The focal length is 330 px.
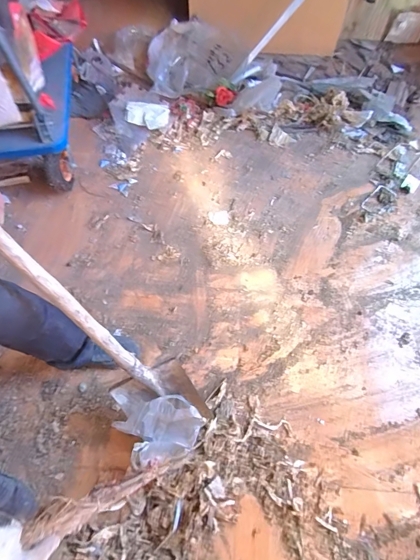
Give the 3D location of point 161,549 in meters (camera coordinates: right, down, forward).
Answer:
(-0.127, 0.700, 0.866)

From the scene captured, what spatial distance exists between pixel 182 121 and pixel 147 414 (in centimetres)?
128.3

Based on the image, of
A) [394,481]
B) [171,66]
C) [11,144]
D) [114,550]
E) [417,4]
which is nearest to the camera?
[114,550]

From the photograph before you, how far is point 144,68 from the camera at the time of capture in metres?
1.670

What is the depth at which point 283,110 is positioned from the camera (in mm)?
1575

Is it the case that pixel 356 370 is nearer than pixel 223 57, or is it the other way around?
pixel 356 370

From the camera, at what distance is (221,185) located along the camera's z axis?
1.421m

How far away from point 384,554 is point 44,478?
3.085 feet

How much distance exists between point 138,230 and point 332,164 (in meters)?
0.914

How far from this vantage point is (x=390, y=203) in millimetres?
1398

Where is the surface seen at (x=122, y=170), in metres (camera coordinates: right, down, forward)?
(-0.383, -0.481, 1.438)

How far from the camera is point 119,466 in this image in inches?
37.65

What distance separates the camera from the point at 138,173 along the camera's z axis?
143.1 centimetres

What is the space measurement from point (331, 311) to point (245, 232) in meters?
0.439

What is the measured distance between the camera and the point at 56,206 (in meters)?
1.355

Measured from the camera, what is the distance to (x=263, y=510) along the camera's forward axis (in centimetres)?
91.8

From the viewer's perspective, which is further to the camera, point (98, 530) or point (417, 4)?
point (417, 4)

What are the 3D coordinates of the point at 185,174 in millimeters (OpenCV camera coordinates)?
(-108, -460, 1428)

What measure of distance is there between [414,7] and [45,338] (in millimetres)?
2484

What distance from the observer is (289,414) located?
1.032 meters

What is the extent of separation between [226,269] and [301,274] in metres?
0.278

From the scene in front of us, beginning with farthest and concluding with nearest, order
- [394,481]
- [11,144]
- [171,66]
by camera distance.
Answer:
1. [171,66]
2. [11,144]
3. [394,481]

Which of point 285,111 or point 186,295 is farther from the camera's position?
point 285,111
